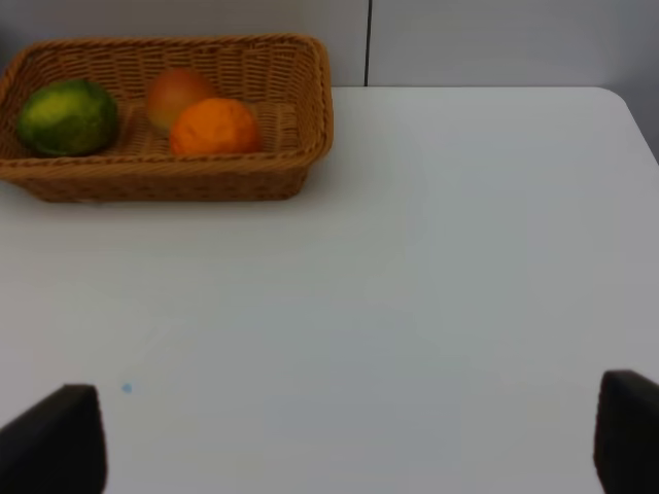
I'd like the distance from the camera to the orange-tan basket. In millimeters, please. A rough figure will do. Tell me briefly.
About 611 millimetres from the camera.
